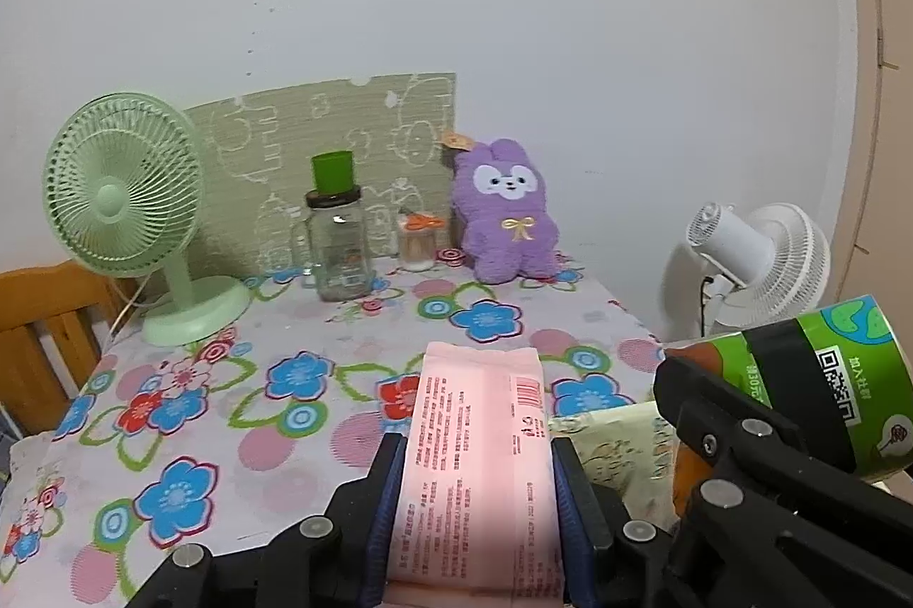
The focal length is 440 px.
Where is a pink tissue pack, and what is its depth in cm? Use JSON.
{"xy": [474, 543], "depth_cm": 8.9}
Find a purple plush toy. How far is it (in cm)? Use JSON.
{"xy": [510, 236], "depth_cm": 57.2}
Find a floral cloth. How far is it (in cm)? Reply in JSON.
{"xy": [227, 438], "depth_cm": 34.4}
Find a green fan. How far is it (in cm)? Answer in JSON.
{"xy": [124, 163], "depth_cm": 31.2}
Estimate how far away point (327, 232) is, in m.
0.504
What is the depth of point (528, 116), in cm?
62.9
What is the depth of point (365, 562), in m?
0.071
